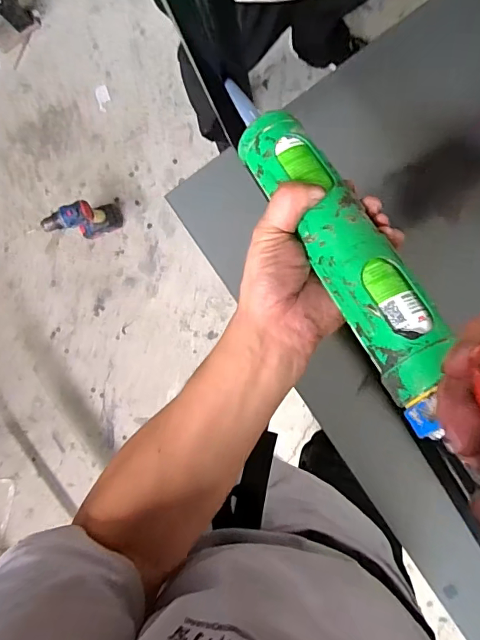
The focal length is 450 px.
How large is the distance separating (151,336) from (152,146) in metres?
0.591

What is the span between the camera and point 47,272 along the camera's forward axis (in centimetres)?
147.4

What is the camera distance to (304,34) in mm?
1098

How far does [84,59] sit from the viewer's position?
1.384 meters

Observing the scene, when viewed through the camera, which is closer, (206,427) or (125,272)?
(206,427)

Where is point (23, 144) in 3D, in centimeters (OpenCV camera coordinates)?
(-69.4, -56.1, 145.3)

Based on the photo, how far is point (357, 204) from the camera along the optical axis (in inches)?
12.73

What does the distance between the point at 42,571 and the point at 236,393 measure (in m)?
0.177

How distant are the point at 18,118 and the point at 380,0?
1.143m

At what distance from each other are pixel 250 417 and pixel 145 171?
3.993ft

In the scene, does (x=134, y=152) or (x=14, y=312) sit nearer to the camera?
(x=134, y=152)

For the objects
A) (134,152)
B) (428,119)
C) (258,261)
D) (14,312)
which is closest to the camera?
(258,261)

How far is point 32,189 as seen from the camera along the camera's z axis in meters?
1.435

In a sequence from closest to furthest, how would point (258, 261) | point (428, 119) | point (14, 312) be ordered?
point (258, 261) < point (428, 119) < point (14, 312)

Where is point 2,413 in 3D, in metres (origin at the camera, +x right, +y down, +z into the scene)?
(-0.827, 0.324, 1.581)

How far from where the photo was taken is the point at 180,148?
1.369 m

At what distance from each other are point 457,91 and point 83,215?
0.960m

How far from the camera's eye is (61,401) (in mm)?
1548

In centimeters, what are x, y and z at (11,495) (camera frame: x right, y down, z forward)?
(-82.5, 63.5, 164.0)

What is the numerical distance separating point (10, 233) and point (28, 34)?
600 mm

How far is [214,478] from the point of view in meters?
0.358

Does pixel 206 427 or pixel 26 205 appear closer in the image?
pixel 206 427

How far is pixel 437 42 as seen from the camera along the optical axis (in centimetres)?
56.8
